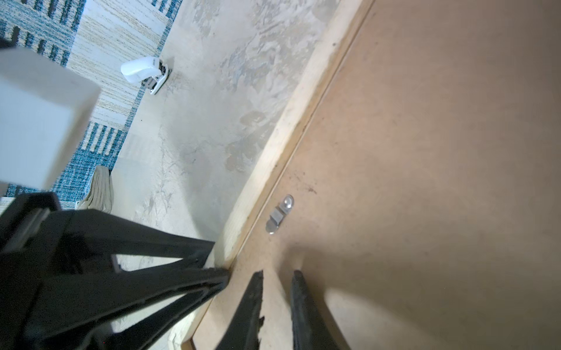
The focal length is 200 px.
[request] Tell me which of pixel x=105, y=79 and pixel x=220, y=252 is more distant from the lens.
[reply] pixel x=105, y=79
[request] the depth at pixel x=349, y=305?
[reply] 8.5 cm
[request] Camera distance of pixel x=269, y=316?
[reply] 11.0 cm
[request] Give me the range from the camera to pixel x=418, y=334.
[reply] 7.0 cm
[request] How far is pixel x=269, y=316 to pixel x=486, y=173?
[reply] 11.5 cm
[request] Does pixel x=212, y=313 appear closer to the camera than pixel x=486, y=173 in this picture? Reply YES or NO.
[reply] NO
